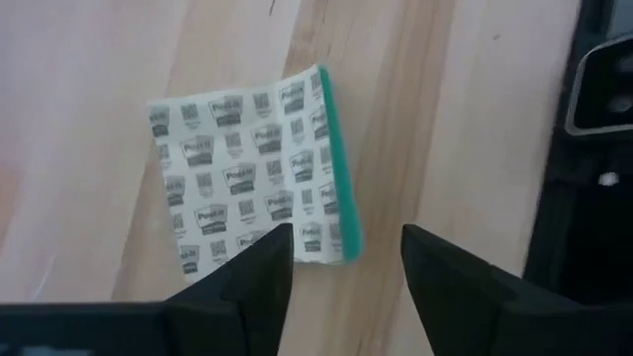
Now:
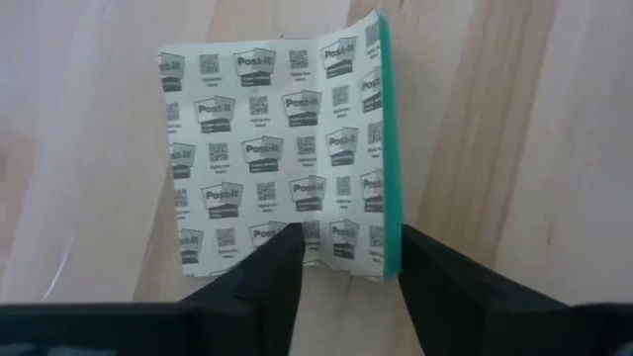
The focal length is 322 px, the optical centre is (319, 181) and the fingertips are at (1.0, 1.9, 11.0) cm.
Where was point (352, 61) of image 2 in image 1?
[303, 100]
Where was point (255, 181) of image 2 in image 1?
[237, 200]
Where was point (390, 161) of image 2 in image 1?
[339, 175]
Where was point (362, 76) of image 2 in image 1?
[311, 112]
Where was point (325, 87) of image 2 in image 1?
[284, 121]
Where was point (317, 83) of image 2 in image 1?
[278, 118]
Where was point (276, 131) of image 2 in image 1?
[249, 158]
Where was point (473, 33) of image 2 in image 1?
[386, 60]
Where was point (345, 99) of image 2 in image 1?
[301, 129]
